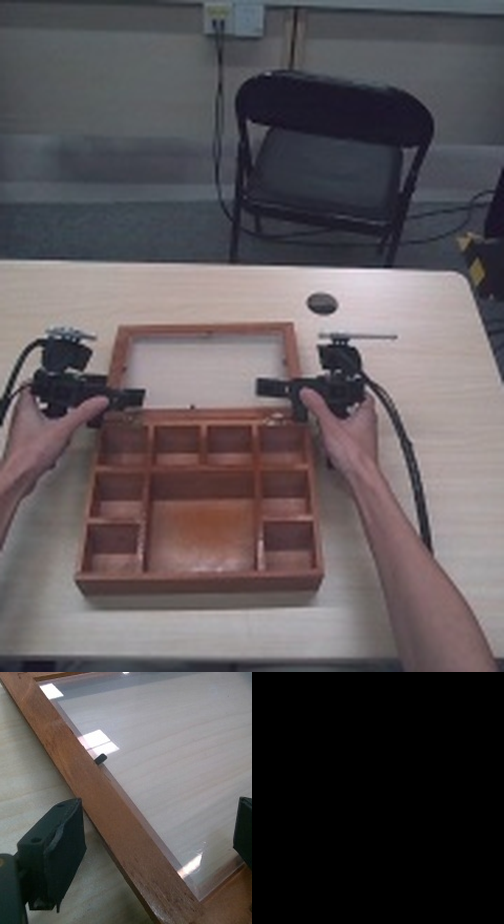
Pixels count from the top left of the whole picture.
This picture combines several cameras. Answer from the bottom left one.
How far back from the lens is pixel x=42, y=710? (in inches)
4.8
How far is pixel x=4, y=850 from where the picture was taken? (in inches)
4.6
What depth does the camera see pixel x=188, y=772 at? (in inches)
6.7
distance from pixel x=129, y=706 to pixel x=70, y=693? (in inches)
1.8
